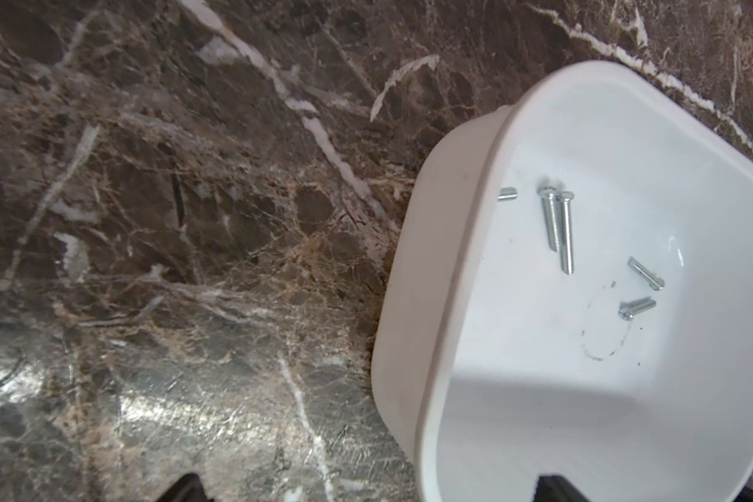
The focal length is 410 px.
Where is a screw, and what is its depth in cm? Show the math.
Position in the image: (548, 194)
Opposite edges: (547, 186), (549, 247)
Span in pixels = sqrt((549 - 547)^2 + (247 - 186)^2) = 61 px
Actual span ≈ 3.1 cm
Depth = focal length * actual span / span in pixels = 410 * 3.1 / 61 = 20.8 cm
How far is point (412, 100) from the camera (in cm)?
17.3
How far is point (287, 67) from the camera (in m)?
0.149
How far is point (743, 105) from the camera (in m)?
0.284
